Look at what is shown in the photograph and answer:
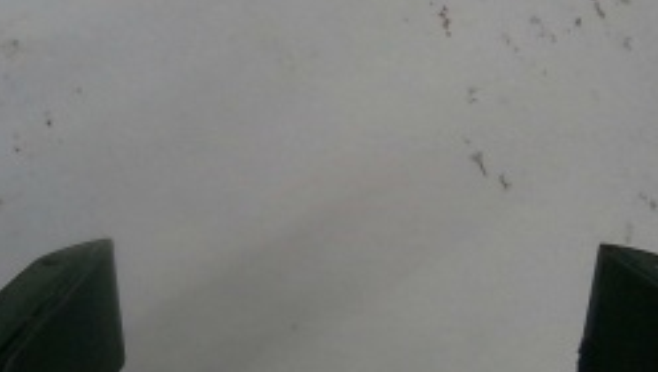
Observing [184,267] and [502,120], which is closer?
[184,267]

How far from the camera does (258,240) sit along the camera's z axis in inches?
6.32

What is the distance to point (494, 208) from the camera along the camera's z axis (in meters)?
0.179

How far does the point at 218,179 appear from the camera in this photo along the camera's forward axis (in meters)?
0.160

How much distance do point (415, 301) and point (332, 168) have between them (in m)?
0.046

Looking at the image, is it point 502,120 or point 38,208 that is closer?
point 38,208

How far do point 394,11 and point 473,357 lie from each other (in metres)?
0.106

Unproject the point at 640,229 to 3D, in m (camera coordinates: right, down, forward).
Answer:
(0.100, 0.014, 0.191)

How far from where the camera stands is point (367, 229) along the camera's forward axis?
0.553ft

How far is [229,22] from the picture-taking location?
0.166 m

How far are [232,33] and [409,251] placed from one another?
0.081m

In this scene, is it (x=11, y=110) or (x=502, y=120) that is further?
(x=502, y=120)

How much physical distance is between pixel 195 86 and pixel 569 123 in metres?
0.117

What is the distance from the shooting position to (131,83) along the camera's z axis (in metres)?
0.158

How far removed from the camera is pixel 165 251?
15.4 centimetres

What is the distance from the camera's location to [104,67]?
156mm

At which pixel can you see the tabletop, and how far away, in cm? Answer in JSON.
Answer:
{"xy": [301, 112], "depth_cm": 16.8}

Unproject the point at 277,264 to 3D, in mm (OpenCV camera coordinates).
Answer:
(-15, 22, 161)
